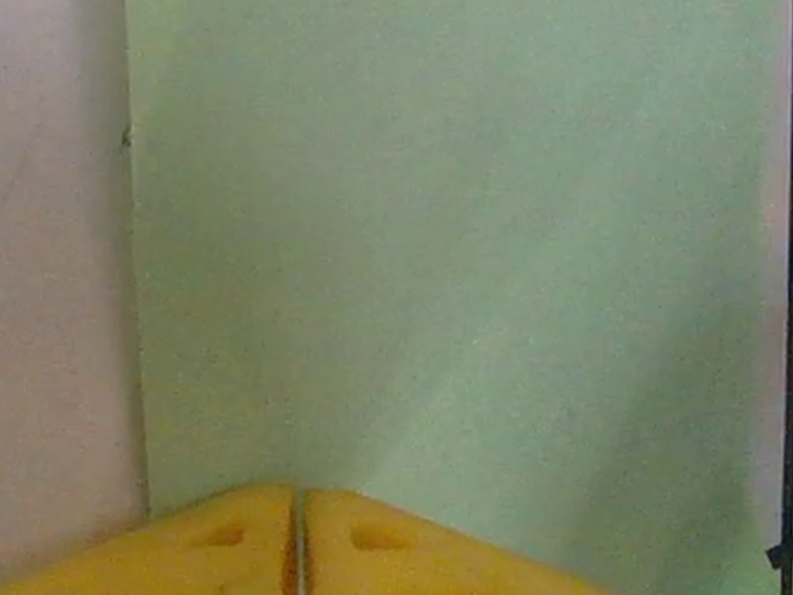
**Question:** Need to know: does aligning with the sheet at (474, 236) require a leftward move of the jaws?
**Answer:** no

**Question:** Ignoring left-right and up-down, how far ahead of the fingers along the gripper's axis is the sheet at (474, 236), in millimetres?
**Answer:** 25 mm

